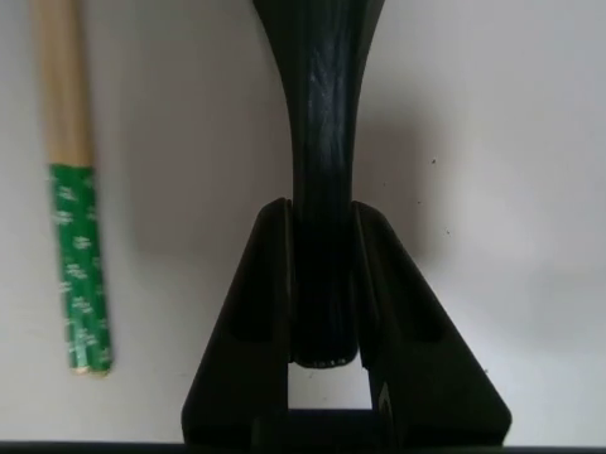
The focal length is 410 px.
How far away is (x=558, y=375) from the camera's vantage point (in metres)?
0.171

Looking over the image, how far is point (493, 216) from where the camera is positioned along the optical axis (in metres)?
0.158

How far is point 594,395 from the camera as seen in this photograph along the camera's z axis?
0.173m

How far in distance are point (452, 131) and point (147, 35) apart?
113 mm

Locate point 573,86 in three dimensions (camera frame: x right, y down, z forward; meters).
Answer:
(0.096, -0.050, 0.149)

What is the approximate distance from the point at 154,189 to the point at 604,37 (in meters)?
0.168

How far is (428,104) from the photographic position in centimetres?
14.9

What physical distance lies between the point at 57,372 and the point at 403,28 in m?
0.187

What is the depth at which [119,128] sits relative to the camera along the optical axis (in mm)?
144

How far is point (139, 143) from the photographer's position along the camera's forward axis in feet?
0.480

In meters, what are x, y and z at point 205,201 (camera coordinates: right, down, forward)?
(-0.037, -0.010, 0.152)

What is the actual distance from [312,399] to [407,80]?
120mm

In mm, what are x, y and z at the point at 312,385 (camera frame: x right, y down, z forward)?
(3, 58, 150)

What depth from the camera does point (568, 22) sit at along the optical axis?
0.473 ft

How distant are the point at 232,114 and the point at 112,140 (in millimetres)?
44

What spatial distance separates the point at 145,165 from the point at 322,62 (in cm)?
7.8

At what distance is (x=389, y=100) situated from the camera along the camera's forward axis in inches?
5.80

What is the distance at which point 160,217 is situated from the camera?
0.499ft
